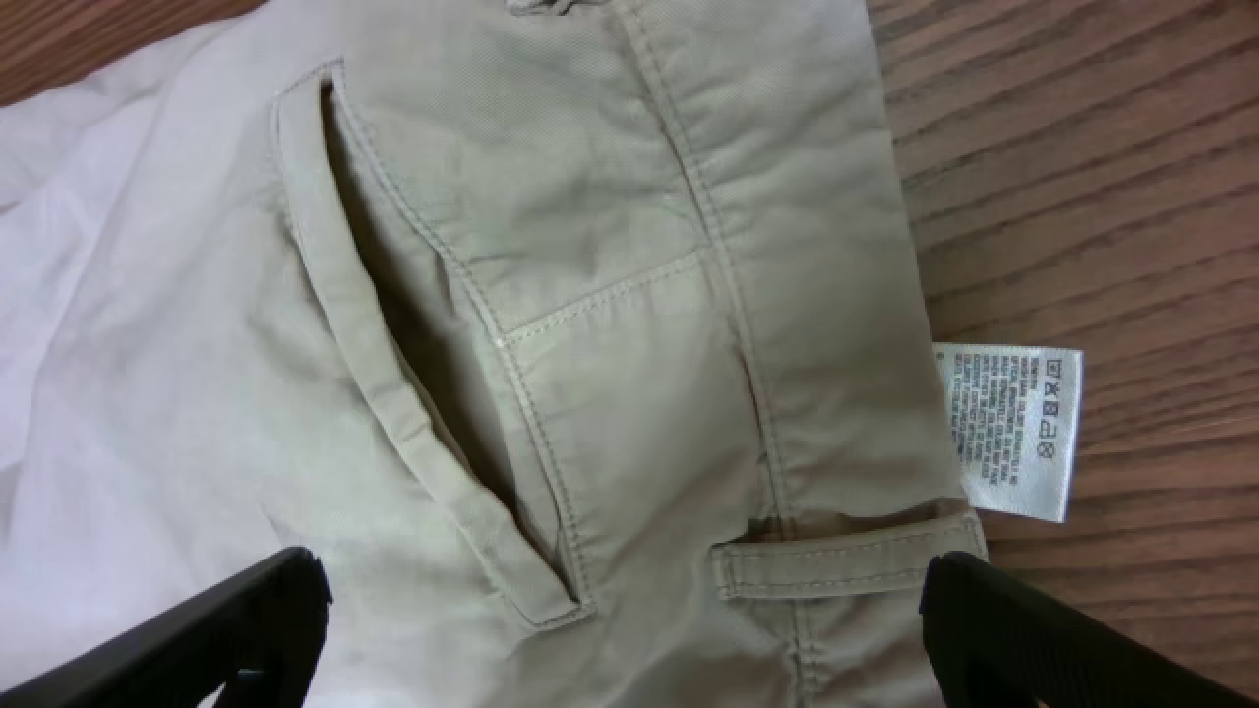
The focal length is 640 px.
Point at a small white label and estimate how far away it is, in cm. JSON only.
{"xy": [1012, 384], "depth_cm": 15.7}
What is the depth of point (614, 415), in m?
0.170
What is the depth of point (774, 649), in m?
0.169
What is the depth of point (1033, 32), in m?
0.150
